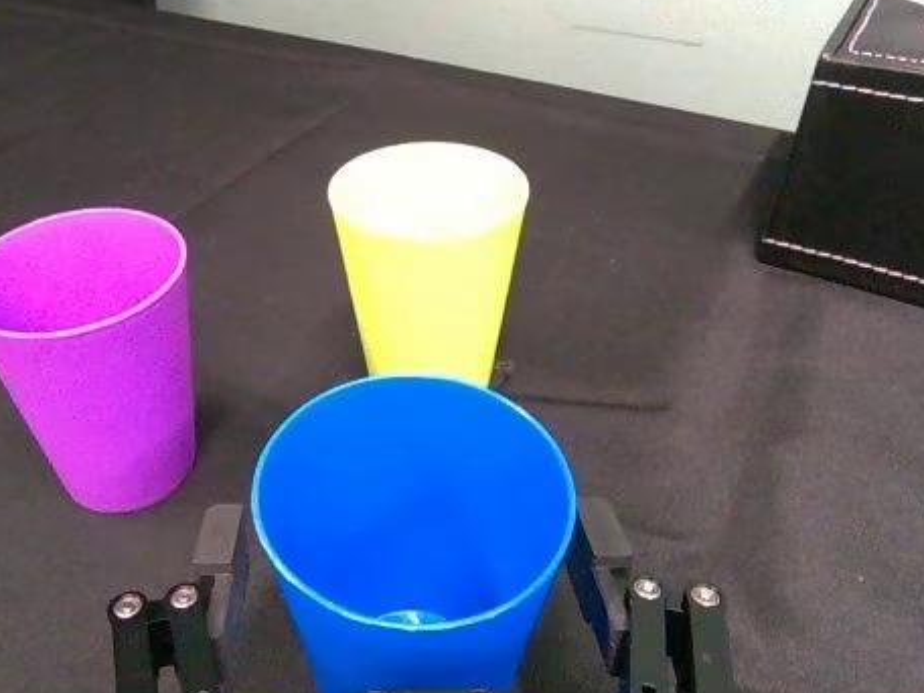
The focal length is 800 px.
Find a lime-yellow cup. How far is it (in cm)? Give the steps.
Pixel: (428, 262)
Endpoints: (339, 250), (514, 269)
Span in pixels = √((514 - 339)² + (269 - 250)²) = 176 px
Actual span ≈ 5.6 cm
Depth = focal length × actual span / span in pixels = 800 × 5.6 / 176 = 25.5 cm
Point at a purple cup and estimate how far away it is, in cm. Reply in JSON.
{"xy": [88, 351], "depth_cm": 20.5}
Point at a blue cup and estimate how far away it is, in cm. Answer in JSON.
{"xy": [414, 465], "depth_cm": 18.4}
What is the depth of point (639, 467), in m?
0.264
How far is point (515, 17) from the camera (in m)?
0.802
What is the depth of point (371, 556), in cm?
19.4
